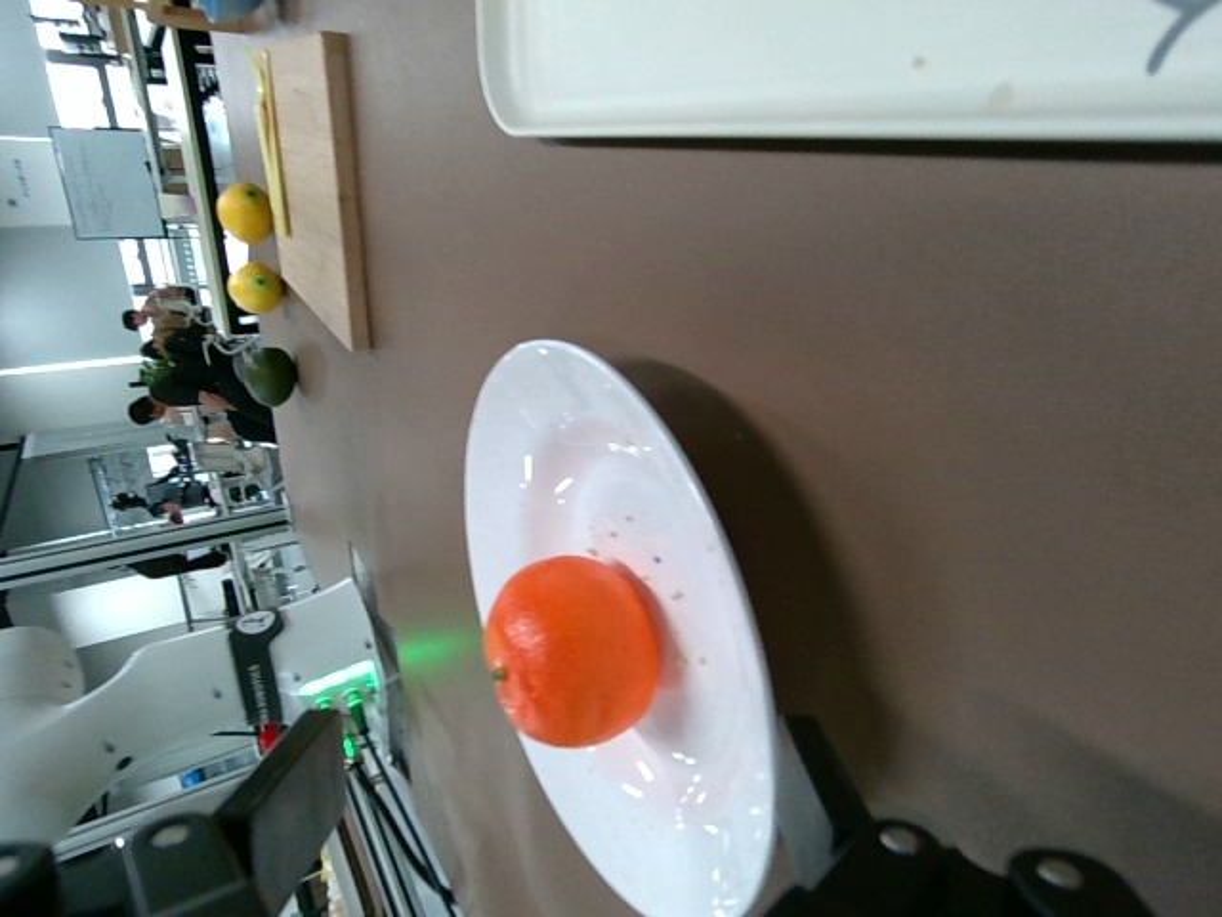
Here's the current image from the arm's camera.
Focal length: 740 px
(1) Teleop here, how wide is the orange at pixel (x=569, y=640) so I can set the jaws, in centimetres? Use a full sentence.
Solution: Width-wise, the orange at pixel (x=569, y=640) comes in at 6.5 centimetres.
